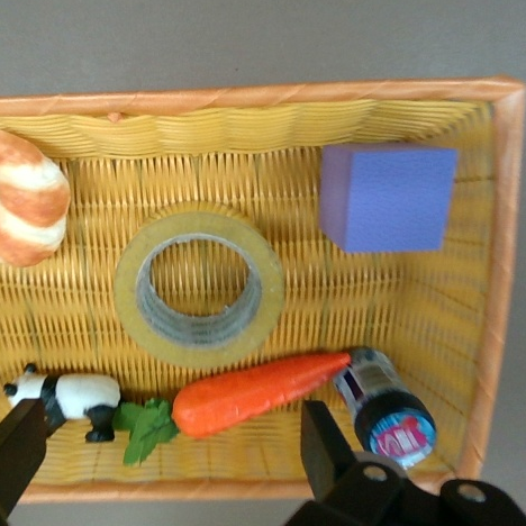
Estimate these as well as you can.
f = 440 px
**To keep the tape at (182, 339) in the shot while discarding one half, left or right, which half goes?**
Right.

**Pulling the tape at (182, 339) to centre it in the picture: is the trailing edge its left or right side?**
Left.

